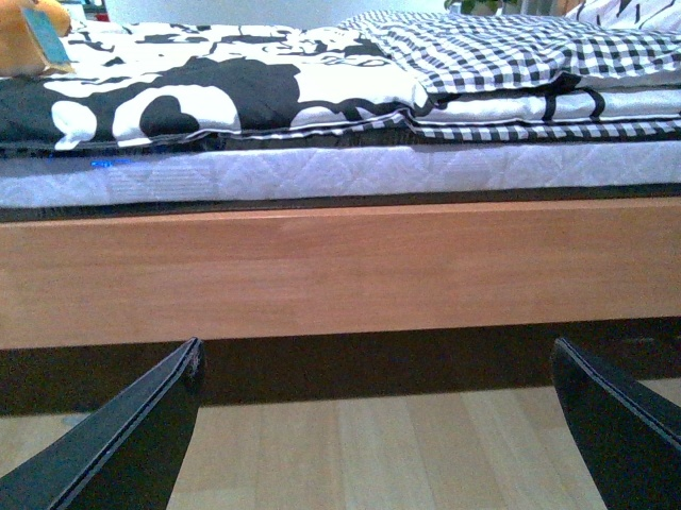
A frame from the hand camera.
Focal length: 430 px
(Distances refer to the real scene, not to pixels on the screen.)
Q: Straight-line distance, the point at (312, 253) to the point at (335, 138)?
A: ~5.1 inches
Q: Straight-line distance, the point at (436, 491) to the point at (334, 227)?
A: ~17.0 inches
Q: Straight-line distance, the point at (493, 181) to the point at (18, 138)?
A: ~19.7 inches
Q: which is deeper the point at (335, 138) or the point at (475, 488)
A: the point at (475, 488)
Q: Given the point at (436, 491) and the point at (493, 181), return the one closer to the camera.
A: the point at (493, 181)
